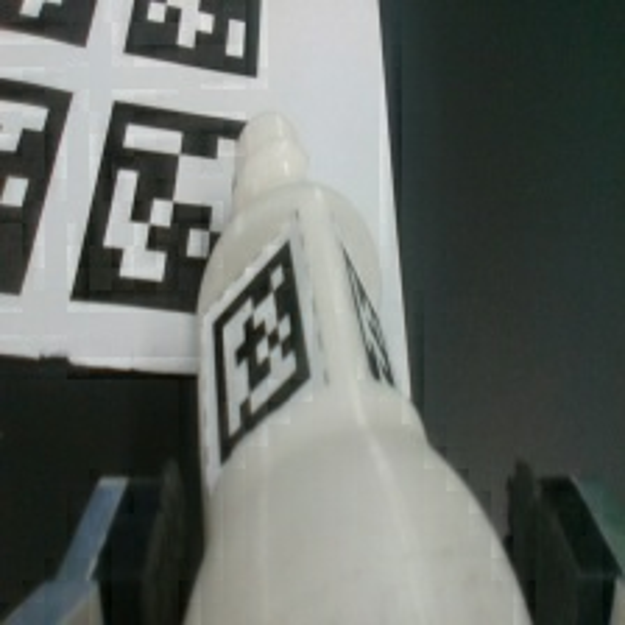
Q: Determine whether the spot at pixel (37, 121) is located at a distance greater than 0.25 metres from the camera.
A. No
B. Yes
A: A
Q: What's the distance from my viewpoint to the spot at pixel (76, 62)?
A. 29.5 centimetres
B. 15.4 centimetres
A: B
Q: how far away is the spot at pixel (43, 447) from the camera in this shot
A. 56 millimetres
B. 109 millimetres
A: B
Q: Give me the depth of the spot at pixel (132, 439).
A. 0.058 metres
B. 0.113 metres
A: B
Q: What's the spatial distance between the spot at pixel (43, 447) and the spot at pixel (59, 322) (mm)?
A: 21 millimetres
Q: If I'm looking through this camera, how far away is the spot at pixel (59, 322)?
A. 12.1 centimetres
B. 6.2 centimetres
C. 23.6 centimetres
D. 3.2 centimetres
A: A
